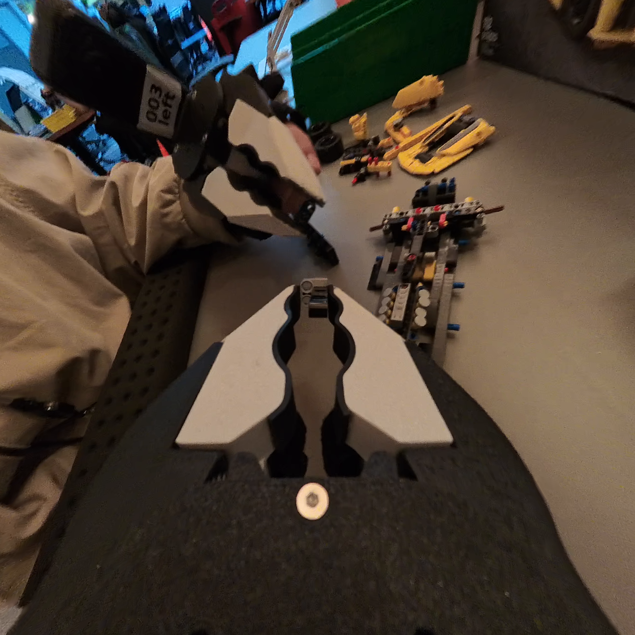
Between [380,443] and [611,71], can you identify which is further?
[611,71]

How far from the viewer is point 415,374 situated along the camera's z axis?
0.08 m

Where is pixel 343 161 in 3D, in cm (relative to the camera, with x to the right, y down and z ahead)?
(3.7, -22.2, 37.8)

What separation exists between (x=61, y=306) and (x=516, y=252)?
48.6 cm

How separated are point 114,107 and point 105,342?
0.28 metres

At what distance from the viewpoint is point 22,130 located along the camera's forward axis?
3.03 metres

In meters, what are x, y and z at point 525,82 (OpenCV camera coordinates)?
(0.271, -0.306, 0.347)

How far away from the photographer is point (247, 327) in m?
0.10

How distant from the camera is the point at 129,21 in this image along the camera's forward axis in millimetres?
2600

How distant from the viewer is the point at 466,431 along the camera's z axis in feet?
0.21

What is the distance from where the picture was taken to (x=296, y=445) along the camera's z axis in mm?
205

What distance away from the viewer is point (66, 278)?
0.33 m

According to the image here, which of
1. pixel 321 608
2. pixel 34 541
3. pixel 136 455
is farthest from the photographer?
pixel 34 541

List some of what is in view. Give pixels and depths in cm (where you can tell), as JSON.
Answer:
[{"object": "chassis", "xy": [421, 271]}, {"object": "bench", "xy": [549, 309], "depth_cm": 19.4}]

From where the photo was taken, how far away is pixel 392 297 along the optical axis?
0.21 meters

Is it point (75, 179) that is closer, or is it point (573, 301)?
point (573, 301)

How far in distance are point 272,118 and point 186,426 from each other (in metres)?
0.17

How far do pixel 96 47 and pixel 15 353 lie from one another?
28.9cm
